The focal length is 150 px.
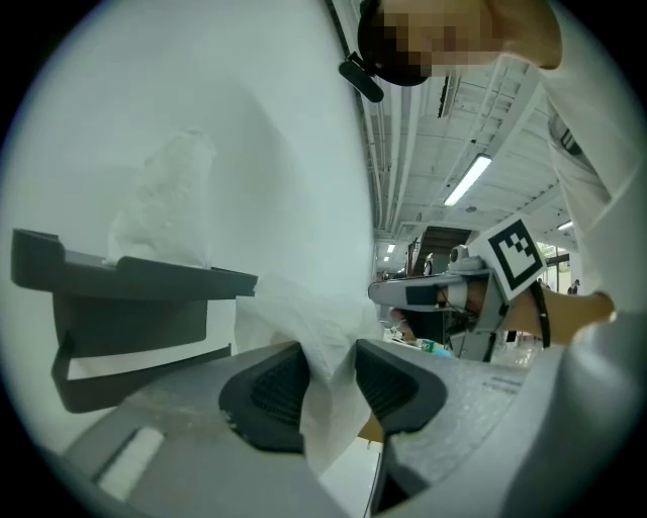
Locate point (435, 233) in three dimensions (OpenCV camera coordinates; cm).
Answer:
(261.7, -65.0, 315.2)

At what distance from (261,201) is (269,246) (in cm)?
8.4

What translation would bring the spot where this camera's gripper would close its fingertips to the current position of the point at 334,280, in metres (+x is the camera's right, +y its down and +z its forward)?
(0.034, 0.042, 0.599)

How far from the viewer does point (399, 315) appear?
17.7cm

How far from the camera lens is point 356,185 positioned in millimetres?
1060

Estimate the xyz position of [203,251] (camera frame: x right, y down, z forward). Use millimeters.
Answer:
(-152, -11, 162)

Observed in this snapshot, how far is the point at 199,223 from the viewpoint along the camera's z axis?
152 mm

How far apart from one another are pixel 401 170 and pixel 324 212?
195.2 centimetres

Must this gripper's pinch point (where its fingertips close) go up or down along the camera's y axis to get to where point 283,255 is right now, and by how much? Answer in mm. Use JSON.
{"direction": "up", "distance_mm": 64}

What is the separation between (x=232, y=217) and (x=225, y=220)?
0.012 m

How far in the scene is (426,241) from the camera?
339.0 centimetres

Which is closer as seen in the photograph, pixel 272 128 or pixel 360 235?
pixel 272 128

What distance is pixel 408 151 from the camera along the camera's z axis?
135.7cm

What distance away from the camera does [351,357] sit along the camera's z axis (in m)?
0.095

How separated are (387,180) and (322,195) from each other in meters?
2.013

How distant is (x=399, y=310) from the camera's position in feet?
0.566

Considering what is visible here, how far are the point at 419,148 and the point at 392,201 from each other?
0.988m

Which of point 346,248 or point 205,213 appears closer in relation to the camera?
point 205,213

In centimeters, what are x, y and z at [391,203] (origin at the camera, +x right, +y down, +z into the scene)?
(116.5, -99.3, 246.2)

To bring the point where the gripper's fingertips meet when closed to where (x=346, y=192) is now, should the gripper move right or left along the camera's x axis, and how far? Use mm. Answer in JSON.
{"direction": "right", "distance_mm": 108}

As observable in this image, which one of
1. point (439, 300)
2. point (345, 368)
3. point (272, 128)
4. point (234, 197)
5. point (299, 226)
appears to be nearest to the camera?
point (345, 368)

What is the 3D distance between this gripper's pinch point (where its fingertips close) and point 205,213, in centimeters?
19.8

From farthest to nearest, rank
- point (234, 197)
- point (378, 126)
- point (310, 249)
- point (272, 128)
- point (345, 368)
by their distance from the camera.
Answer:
point (378, 126), point (310, 249), point (272, 128), point (234, 197), point (345, 368)

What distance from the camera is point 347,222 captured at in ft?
2.809

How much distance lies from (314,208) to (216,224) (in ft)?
1.045

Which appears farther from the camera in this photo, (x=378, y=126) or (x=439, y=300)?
(x=378, y=126)

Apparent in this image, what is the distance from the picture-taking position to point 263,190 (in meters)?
0.247
